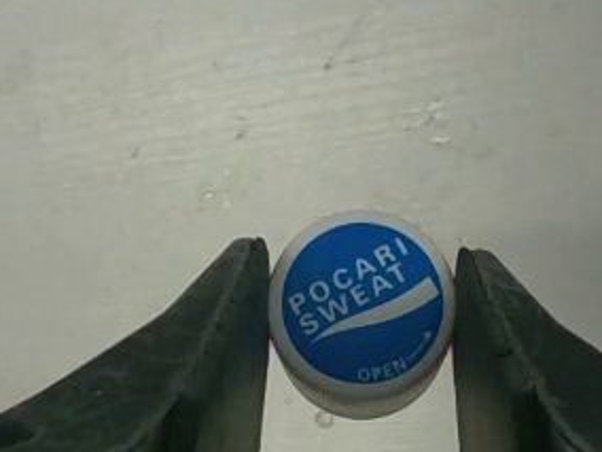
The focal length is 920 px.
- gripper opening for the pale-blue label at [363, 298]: 0.024m
